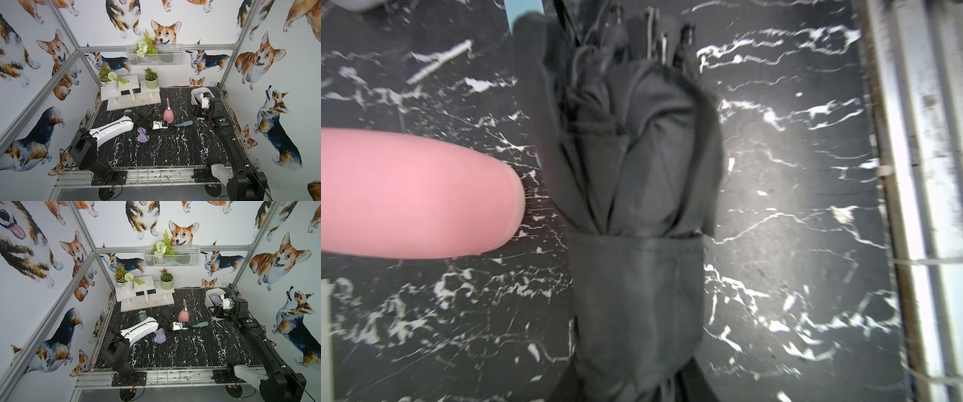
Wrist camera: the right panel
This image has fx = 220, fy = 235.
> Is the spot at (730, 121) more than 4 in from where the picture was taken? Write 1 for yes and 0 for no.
1
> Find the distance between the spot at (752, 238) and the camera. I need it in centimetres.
18.4
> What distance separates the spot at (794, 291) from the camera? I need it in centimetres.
17.7
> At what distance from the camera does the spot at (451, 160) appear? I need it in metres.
0.141
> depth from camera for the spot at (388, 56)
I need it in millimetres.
242
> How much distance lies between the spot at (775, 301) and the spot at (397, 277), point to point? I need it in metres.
0.343
